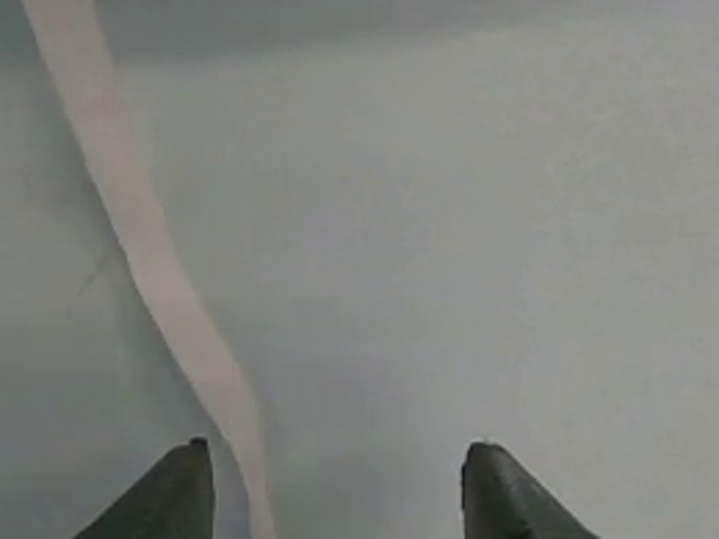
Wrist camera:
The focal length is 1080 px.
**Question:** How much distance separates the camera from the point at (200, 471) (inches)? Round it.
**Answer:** 5

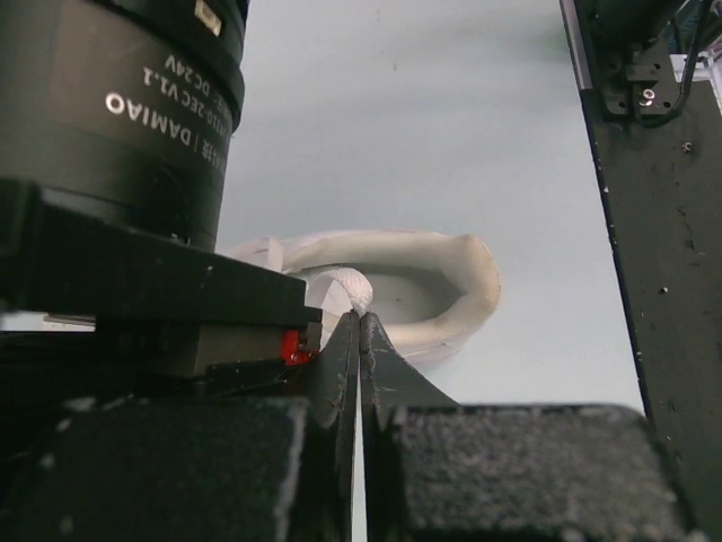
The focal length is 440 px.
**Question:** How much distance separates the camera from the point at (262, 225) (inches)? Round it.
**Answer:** 14

